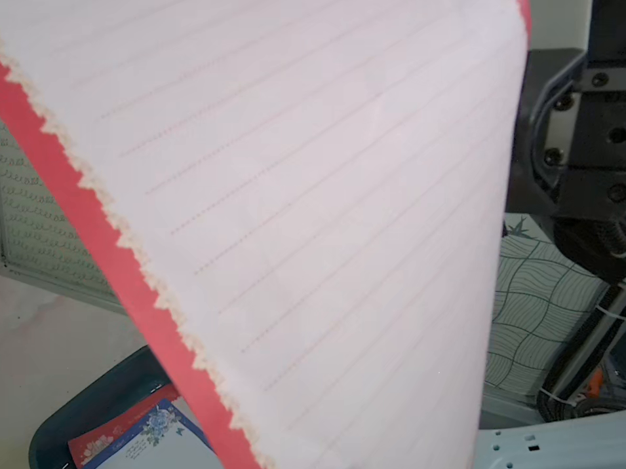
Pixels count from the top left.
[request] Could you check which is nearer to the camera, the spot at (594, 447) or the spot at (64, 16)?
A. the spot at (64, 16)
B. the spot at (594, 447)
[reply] A.
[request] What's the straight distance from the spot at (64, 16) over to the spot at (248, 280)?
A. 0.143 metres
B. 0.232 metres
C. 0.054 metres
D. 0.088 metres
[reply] C.
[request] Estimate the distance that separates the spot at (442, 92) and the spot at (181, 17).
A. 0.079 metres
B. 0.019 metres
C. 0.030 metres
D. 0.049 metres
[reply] A.
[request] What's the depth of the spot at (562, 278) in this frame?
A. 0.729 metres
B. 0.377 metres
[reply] A.
